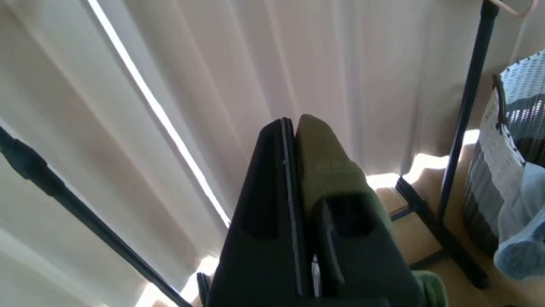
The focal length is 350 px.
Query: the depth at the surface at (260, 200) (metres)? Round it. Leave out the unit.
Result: 0.14
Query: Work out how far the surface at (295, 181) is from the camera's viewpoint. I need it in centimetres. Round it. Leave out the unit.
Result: 15
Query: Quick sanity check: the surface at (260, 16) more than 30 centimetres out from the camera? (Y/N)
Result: Y
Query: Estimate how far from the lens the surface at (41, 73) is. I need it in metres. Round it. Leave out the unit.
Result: 0.57
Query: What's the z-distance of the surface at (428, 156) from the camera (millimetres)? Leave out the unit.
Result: 1123
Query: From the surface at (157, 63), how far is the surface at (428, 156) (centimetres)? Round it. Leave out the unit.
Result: 88
